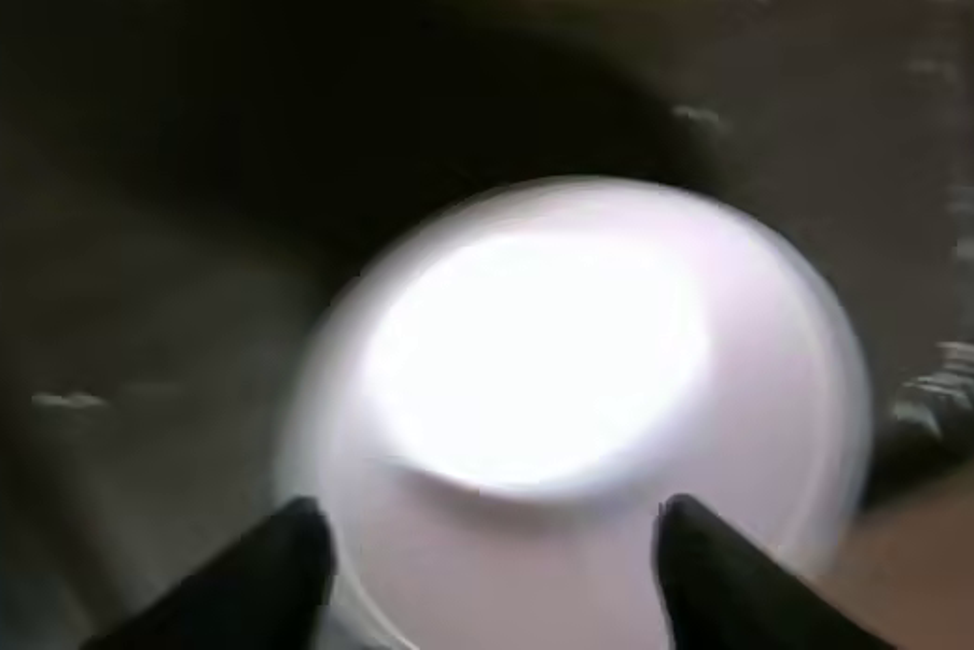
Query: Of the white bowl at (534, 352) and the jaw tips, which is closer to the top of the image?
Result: The white bowl at (534, 352).
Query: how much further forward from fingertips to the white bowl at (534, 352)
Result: Around 6.9 cm.
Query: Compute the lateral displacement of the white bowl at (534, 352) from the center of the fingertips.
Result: Right: 1.4 cm.
